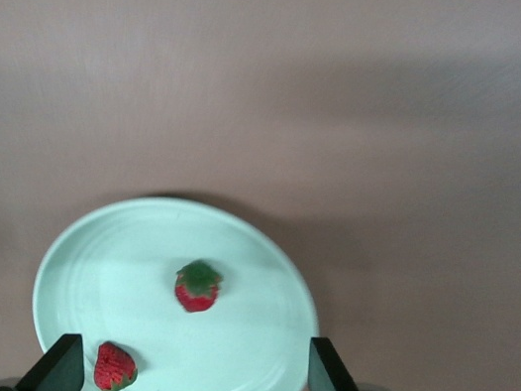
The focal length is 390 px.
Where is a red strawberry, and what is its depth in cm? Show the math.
Position in the image: (115, 367)
Opposite edges: (101, 345), (122, 388)
Apparent size = √((122 - 101)² + (388 - 345)²) = 48 px
Physical size ≈ 3.5 cm
Distance from the camera = focal length · physical size / apparent size = 390 · 3.5 / 48 = 28.4 cm
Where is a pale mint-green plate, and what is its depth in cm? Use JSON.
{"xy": [223, 368], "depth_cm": 29.2}
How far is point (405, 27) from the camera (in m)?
0.207
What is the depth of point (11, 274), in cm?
29.4
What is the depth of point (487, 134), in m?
0.220
